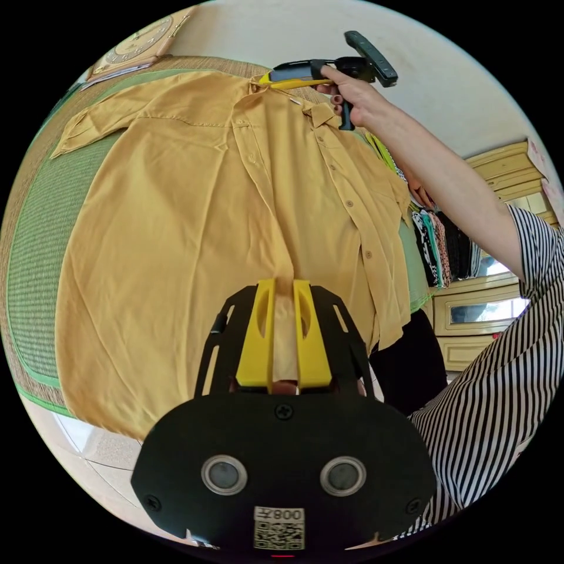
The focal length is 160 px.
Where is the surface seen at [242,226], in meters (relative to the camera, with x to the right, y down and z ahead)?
(-0.048, -0.070, 0.177)

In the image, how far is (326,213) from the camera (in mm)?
250

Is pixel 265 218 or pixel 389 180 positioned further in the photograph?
pixel 389 180

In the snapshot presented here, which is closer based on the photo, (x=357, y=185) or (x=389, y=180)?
(x=357, y=185)

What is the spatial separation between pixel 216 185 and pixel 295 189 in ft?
0.381

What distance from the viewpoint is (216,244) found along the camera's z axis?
16.2 cm

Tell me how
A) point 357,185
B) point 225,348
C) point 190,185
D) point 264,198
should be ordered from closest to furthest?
1. point 225,348
2. point 190,185
3. point 264,198
4. point 357,185

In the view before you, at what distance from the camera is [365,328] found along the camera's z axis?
257 millimetres

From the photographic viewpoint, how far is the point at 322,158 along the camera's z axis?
0.892 feet

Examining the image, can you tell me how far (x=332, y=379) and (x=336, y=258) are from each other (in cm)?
21.0

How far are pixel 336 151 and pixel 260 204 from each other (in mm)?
279

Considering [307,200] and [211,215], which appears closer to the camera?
[211,215]

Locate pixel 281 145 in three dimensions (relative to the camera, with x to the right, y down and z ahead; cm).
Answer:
(-0.4, -23.9, 21.7)

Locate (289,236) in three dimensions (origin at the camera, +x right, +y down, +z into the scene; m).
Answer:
(0.007, -0.066, 0.206)

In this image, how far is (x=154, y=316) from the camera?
0.131 m

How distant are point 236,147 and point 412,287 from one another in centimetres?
56.2

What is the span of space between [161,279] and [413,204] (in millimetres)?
960

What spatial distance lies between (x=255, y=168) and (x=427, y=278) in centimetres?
76.9

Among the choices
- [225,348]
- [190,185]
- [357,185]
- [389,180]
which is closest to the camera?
[225,348]

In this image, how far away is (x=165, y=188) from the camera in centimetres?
13.4

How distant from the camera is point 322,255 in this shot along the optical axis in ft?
0.759

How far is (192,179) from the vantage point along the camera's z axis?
0.151 meters

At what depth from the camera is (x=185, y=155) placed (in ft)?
0.479
